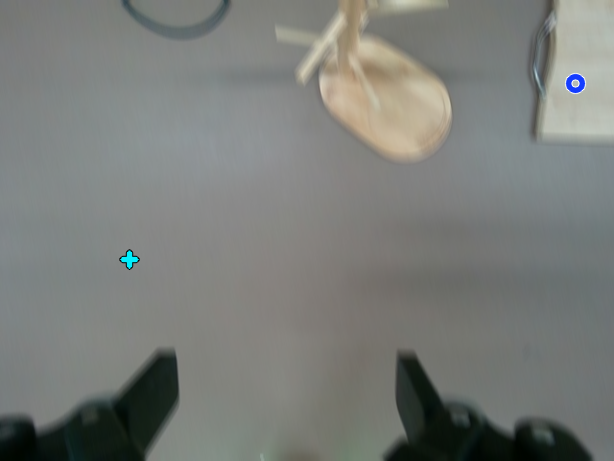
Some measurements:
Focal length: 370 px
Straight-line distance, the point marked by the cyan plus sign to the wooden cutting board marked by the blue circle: 77.5 cm.
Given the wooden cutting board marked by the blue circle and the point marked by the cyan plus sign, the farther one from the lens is the point marked by the cyan plus sign.
